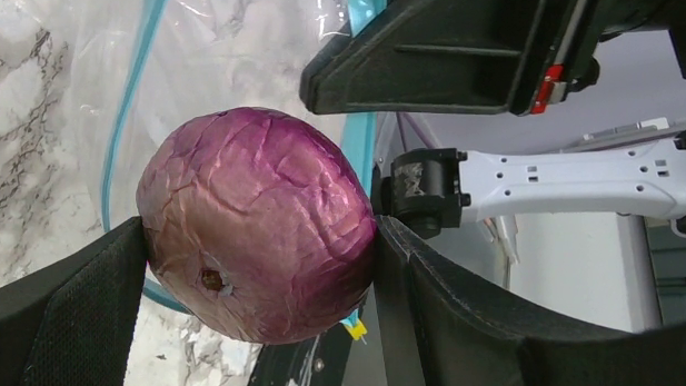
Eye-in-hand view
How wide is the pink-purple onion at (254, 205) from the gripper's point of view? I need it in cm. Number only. 6.1
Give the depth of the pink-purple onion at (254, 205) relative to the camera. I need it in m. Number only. 0.118
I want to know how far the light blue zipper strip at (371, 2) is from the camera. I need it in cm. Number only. 16.6
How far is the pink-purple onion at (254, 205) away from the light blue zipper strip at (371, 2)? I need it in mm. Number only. 90
